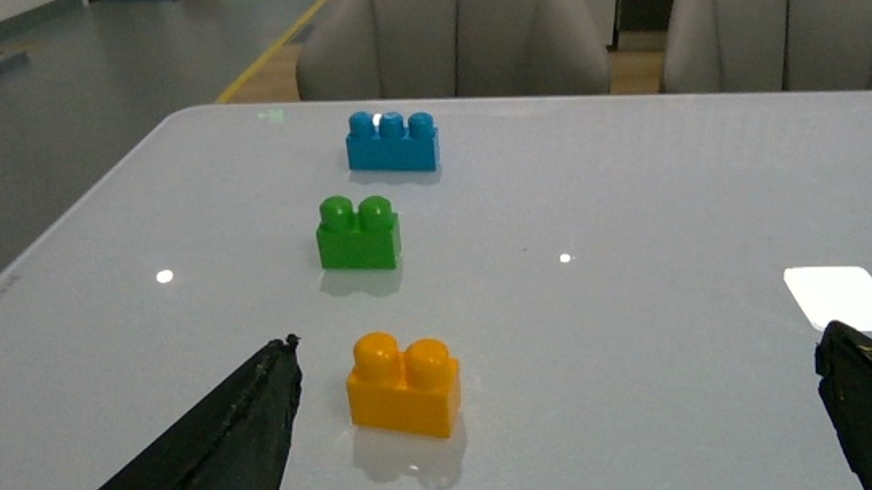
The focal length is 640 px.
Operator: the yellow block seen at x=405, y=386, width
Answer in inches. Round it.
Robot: The yellow block seen at x=405, y=386 is approximately 3in in width.
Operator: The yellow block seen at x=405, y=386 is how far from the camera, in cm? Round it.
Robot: The yellow block seen at x=405, y=386 is at a depth of 38cm.
